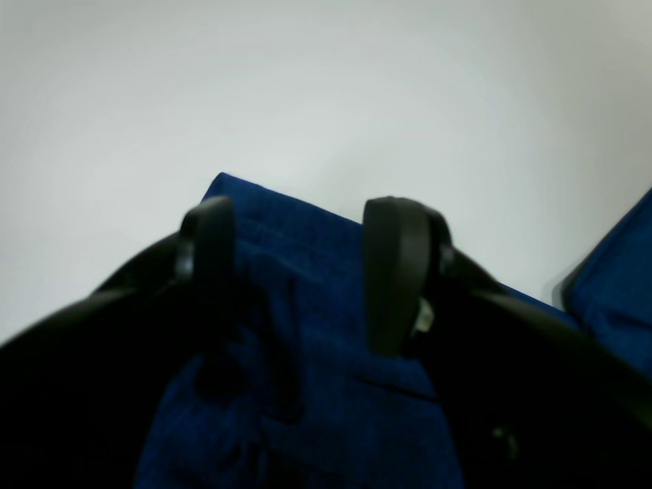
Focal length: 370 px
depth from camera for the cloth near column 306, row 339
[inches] 6.9 in
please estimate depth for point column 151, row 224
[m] 0.167 m
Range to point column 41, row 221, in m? 0.153 m
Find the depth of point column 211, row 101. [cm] 18.9 cm
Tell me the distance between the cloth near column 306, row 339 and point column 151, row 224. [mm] 90 mm
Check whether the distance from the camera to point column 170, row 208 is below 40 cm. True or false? true
